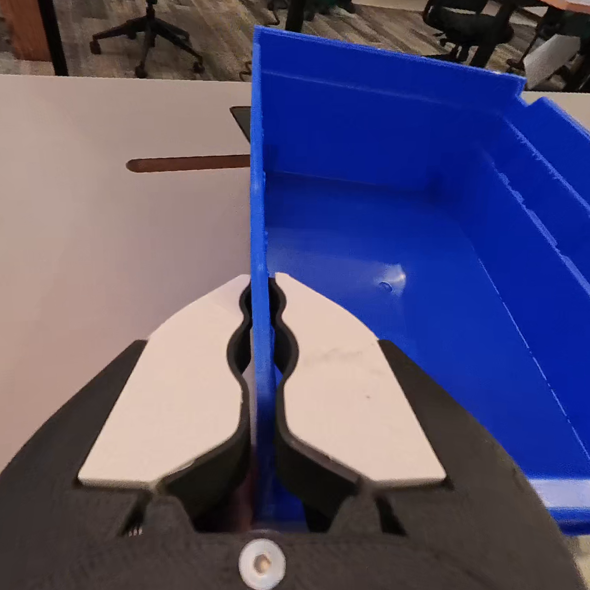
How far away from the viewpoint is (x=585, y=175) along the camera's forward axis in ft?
0.80

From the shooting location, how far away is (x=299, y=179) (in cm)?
33.5

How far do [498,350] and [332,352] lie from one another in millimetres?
204

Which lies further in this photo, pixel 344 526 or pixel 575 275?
pixel 575 275

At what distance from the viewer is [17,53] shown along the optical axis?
1.94 metres

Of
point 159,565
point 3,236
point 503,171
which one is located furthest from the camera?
point 503,171

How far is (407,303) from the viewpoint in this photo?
10.37 inches

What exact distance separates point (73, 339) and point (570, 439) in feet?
0.93

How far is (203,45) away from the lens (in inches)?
105.62

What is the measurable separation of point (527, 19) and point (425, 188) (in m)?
6.51

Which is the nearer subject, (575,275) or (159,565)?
(159,565)

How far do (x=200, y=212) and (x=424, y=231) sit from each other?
18.6 centimetres

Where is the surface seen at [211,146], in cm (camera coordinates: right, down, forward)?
(-7.9, -13.7, 34.4)

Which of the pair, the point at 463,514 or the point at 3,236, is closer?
the point at 463,514

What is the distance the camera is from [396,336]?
241 millimetres

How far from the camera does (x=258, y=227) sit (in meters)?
0.14

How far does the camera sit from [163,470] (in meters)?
0.06

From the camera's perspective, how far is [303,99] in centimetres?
29.4

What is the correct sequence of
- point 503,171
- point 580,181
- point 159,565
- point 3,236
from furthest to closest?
point 503,171 > point 580,181 > point 3,236 > point 159,565

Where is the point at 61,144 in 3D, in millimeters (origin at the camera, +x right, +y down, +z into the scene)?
(-196, -125, 298)

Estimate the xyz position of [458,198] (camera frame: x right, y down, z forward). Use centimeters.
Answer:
(14.3, -8.5, 34.5)

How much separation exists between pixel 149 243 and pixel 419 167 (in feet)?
0.81

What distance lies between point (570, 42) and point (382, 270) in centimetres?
389.5
